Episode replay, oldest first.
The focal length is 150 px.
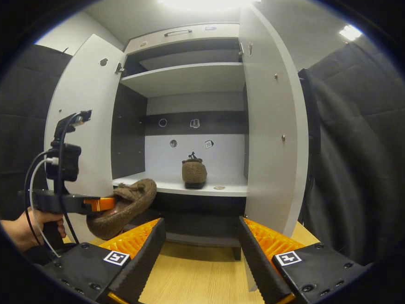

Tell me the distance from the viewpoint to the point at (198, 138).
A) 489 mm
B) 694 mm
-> B
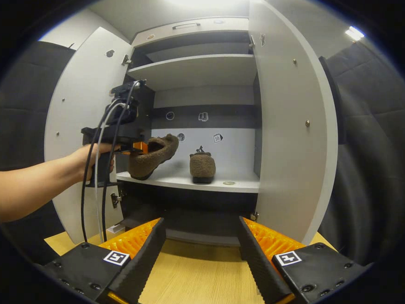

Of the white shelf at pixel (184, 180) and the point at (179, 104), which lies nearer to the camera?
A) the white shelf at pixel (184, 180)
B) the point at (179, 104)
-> A
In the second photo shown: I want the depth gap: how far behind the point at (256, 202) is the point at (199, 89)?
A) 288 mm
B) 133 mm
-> A
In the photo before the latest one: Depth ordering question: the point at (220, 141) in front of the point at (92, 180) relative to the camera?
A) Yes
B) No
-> B
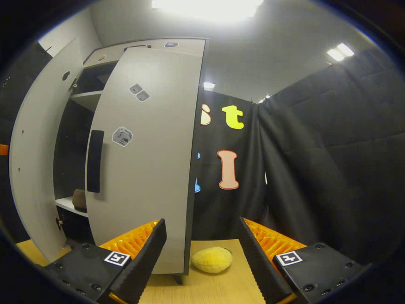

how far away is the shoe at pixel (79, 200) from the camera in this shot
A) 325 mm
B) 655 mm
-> A
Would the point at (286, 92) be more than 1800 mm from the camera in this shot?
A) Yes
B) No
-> B
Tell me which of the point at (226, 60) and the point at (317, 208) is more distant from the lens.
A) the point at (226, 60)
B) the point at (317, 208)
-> A
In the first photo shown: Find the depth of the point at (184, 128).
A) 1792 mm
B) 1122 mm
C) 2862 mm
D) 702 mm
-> D
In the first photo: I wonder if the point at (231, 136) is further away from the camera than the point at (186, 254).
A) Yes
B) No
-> A
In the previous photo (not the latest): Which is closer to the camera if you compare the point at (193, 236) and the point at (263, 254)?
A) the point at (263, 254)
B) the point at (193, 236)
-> A
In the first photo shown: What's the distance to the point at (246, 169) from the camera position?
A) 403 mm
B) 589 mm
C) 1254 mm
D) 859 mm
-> B
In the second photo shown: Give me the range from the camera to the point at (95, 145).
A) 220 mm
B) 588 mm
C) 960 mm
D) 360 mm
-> A
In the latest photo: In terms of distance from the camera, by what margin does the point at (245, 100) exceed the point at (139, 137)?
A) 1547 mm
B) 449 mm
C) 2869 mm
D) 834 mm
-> D
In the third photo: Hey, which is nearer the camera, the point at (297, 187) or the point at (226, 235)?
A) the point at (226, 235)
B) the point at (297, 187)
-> B
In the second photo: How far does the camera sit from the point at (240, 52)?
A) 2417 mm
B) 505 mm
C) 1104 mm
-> B
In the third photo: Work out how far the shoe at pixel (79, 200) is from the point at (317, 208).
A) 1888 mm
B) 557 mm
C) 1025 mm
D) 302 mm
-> C
